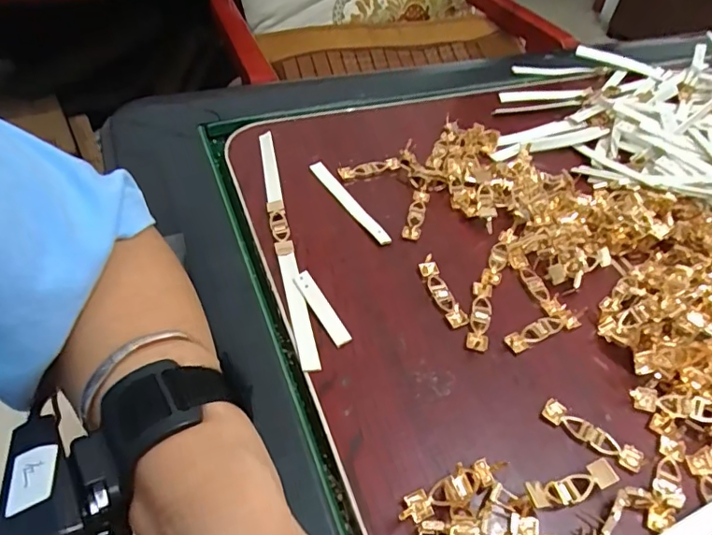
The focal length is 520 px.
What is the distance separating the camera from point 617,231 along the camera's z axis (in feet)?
1.180

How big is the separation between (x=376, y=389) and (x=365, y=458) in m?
0.038

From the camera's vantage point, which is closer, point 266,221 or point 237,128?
point 266,221

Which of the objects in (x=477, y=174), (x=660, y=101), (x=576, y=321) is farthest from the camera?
(x=660, y=101)

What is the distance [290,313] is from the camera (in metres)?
0.310

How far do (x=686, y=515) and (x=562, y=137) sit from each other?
0.973 feet

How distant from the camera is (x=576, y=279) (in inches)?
12.79

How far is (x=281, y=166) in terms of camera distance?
395 millimetres

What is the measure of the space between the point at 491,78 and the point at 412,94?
0.094m

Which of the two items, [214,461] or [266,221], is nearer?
[214,461]

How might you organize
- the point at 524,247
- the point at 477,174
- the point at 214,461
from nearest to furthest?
the point at 214,461 < the point at 524,247 < the point at 477,174

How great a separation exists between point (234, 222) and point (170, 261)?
0.320 feet

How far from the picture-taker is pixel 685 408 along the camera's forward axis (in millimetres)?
273

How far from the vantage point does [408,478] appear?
0.252 m

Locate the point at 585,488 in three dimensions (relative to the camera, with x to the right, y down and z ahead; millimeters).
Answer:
(108, 104, 247)

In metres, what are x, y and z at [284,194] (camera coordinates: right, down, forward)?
(-0.051, -0.052, 0.372)

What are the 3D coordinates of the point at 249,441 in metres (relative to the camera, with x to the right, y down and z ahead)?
(-0.040, 0.065, 0.196)

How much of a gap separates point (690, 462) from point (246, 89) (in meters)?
0.422

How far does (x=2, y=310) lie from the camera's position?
19.6 centimetres

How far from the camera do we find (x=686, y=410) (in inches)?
10.74

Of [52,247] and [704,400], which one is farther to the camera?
[704,400]

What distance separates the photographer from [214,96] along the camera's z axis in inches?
18.22

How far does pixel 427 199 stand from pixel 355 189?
0.054 metres
